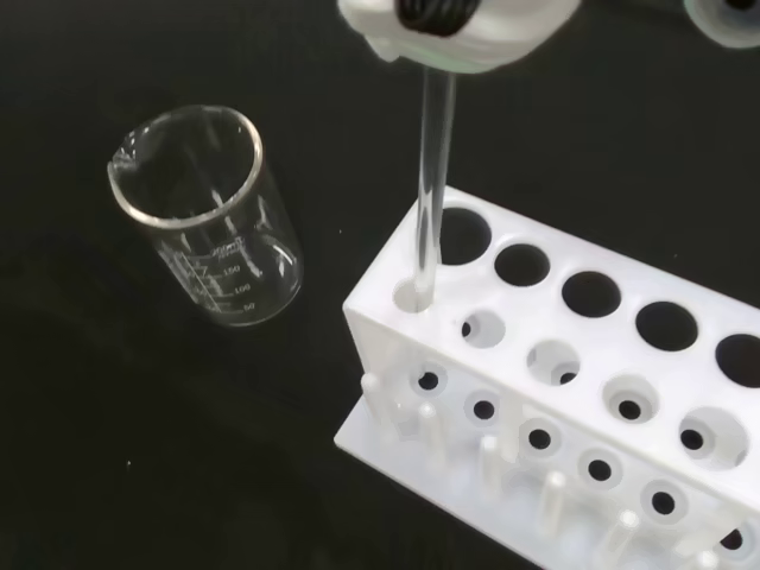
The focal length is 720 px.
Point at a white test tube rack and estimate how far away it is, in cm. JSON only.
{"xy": [558, 391], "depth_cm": 25.9}
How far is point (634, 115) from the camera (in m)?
0.433
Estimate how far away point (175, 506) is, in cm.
34.5
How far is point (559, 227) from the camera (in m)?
0.399
